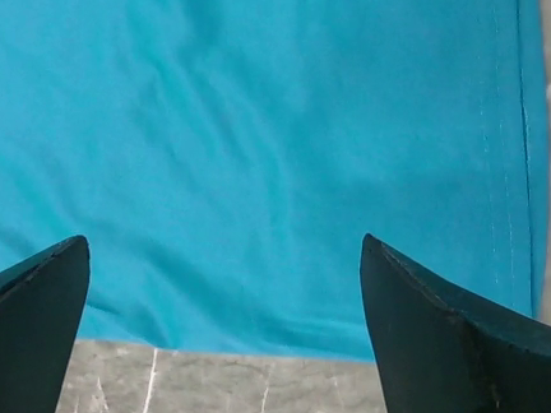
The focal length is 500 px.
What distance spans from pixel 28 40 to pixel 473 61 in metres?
0.251

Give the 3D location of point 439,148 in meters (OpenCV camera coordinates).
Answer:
(0.080, -0.029, 0.252)

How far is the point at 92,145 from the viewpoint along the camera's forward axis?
0.975 ft

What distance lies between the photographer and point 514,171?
247mm

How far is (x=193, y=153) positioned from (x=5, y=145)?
13.2 cm

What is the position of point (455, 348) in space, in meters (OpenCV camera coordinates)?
(0.030, 0.023, 0.086)

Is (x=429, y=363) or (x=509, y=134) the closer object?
(x=429, y=363)

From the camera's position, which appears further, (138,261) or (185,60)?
(138,261)

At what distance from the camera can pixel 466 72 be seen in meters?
0.242

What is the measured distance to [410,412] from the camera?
0.360 ft

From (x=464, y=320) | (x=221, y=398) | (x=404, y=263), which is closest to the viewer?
(x=464, y=320)

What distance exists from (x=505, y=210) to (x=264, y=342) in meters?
0.151

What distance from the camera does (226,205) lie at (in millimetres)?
286

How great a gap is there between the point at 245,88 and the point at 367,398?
18.8 centimetres

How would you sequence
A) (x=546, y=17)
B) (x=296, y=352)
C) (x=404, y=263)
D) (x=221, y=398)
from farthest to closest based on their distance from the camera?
1. (x=221, y=398)
2. (x=296, y=352)
3. (x=546, y=17)
4. (x=404, y=263)

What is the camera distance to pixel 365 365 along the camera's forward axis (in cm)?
29.0

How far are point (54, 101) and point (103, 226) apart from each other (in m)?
0.083

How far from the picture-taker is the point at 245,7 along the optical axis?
257 mm

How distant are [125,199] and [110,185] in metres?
0.013

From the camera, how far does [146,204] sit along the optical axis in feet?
0.977

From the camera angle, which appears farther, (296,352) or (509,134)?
(296,352)

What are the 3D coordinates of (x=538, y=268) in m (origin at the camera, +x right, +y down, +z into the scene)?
(0.129, 0.030, 0.256)

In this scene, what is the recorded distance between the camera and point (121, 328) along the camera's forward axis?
0.324 metres
